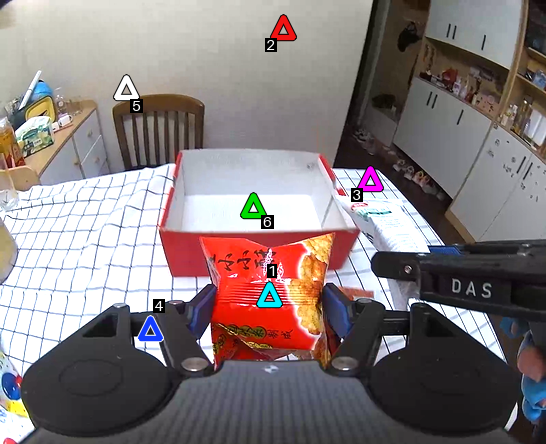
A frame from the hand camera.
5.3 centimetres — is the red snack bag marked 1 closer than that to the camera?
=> Nope.
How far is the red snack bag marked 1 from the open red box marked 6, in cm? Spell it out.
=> Forty centimetres.
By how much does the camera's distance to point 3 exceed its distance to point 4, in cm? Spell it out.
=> Fifty-eight centimetres.
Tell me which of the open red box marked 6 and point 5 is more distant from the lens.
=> Point 5.
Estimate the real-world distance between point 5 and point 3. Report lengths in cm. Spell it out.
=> One hundred seven centimetres.
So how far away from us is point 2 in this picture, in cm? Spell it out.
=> Eighty-seven centimetres.
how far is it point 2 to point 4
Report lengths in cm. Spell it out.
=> One hundred twenty-two centimetres.
